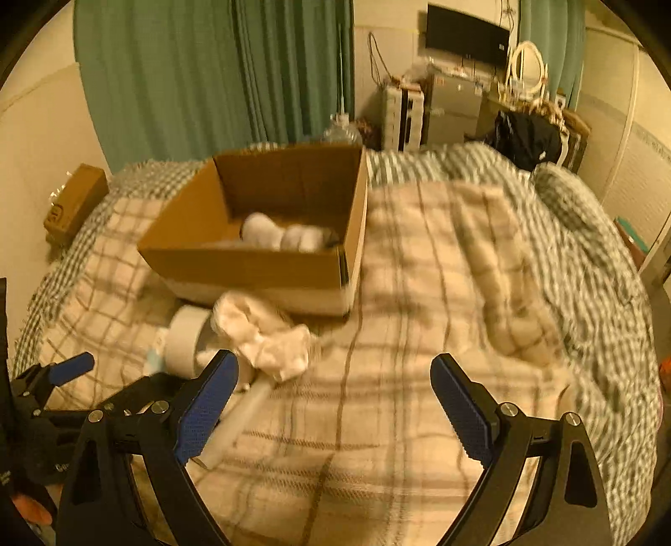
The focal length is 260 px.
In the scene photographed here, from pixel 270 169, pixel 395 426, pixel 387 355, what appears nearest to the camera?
pixel 395 426

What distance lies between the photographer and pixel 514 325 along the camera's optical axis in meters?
0.217

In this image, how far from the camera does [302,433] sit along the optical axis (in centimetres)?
17.4

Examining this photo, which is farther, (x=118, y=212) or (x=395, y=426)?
(x=118, y=212)

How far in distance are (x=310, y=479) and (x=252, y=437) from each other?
6.5cm

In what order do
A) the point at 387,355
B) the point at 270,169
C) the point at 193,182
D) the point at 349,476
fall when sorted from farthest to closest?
the point at 270,169 → the point at 193,182 → the point at 387,355 → the point at 349,476

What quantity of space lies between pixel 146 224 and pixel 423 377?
1.537 feet

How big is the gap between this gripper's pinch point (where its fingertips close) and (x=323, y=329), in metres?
0.126

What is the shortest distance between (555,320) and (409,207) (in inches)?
9.16

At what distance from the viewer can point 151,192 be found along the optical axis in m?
0.385

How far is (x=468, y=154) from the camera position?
37.0 centimetres

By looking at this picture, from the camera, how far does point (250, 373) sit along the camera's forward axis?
8.46 inches

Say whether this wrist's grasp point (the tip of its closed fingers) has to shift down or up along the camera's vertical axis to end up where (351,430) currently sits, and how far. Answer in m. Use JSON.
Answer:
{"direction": "down", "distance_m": 0.071}

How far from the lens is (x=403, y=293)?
257 mm

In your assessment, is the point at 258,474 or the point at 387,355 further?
the point at 387,355

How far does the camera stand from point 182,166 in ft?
1.435

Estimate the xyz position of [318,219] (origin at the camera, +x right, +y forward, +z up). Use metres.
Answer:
(-0.023, 0.343, 0.084)

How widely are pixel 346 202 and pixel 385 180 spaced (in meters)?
0.077

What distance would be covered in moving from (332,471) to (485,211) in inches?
13.02

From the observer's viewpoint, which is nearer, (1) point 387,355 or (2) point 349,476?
(2) point 349,476

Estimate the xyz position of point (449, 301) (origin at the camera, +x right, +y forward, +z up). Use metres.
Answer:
(0.112, 0.237, -0.019)

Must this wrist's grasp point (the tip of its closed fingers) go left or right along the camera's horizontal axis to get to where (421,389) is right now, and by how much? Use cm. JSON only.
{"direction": "right", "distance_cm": 6.6}

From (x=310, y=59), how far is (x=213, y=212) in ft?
6.042

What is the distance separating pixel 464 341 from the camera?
0.708 feet

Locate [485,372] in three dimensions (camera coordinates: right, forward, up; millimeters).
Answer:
(132, 191, -80)

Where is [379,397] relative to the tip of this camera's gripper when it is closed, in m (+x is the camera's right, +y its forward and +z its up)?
(0.033, 0.054, -0.052)

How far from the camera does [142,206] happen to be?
0.369 m
